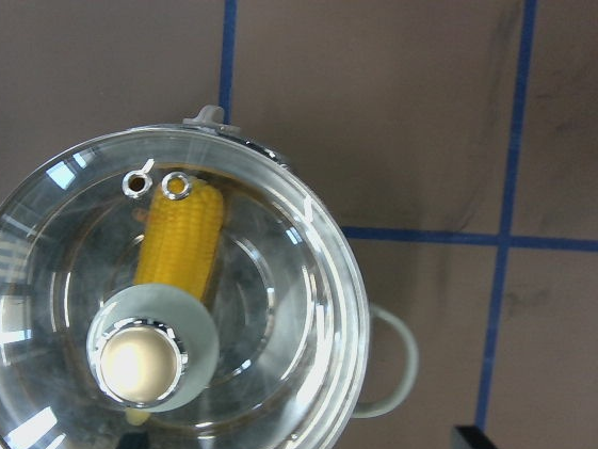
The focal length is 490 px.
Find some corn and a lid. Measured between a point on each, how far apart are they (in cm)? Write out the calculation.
Corn: pixel (182, 229), depth ≈ 32.3 cm
Lid: pixel (253, 338), depth ≈ 38.3 cm
Difference in the image plane ≈ 9.3 cm
Depth difference = 38.3 − 32.3 = 6.0 cm
Straight-line distance = √(difference in the image plane² + depth difference²) = √(9.3² + 6.0²) = 11.1 cm
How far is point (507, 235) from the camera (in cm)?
41.8
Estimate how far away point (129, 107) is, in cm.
41.0
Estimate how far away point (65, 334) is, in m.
0.341
